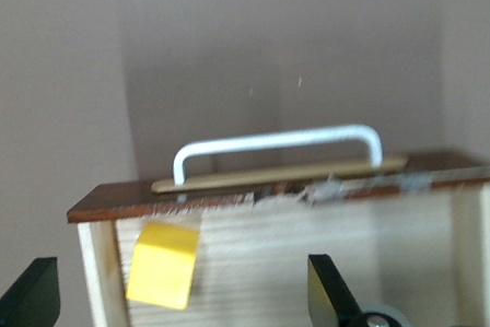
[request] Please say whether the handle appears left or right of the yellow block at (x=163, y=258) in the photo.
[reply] Right
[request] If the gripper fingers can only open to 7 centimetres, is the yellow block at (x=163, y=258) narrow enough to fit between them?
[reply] Yes
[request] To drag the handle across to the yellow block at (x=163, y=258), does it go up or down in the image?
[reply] Down
